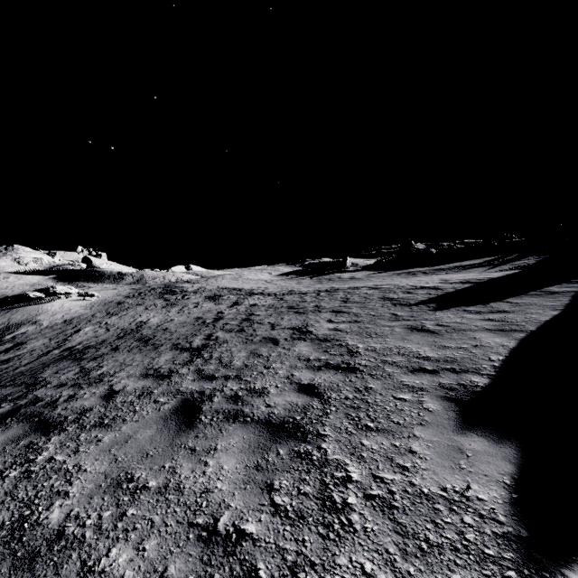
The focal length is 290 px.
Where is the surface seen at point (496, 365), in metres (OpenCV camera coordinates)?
(3.44, 1.27, 4.80)

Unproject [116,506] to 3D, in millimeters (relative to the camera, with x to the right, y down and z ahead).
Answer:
(-1651, 2084, 2773)

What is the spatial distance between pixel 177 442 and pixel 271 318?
856 cm

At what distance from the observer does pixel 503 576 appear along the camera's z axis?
1761mm

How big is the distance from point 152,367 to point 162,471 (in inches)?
189

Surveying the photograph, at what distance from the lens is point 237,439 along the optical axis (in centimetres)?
363

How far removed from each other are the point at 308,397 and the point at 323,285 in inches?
969

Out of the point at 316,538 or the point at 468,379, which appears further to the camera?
the point at 468,379

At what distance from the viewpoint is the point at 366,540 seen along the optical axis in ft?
6.89

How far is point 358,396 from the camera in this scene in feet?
14.2

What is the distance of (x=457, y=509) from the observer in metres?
2.26

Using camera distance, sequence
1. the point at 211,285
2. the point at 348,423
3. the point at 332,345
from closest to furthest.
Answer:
the point at 348,423 < the point at 332,345 < the point at 211,285

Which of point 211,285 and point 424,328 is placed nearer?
point 424,328

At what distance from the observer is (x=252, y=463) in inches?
123

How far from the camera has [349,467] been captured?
2.89 meters

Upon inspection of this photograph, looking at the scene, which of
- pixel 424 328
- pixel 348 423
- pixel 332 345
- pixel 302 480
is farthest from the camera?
pixel 424 328

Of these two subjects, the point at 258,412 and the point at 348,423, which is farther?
the point at 258,412

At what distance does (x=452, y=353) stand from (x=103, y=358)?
10115mm

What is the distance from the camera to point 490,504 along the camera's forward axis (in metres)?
2.27

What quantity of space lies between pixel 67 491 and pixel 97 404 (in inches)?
107

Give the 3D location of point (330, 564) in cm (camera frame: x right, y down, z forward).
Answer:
(28, 187, 196)

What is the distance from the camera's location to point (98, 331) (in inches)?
645

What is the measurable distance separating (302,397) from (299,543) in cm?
240
